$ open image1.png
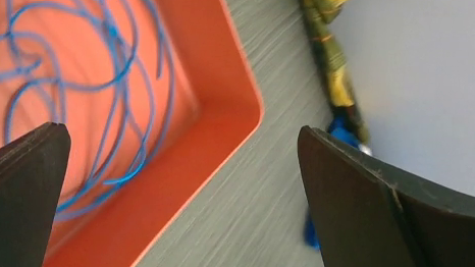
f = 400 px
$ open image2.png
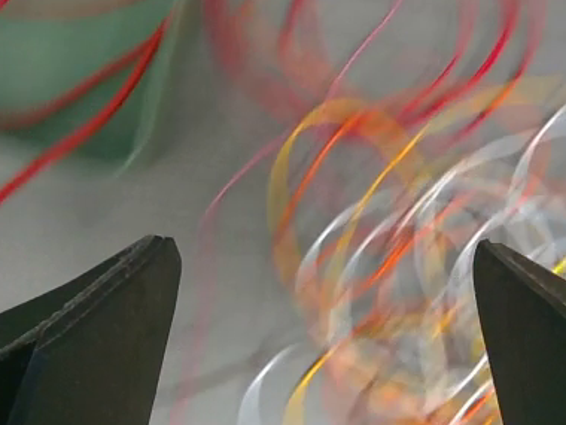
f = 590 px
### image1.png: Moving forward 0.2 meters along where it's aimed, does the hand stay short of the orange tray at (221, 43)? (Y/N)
N.

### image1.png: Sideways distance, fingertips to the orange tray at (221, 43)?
About 0.024 meters to the right, I think.

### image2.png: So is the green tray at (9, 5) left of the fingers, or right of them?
Left, that's it.

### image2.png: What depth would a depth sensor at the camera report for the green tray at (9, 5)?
Around 0.228 meters.

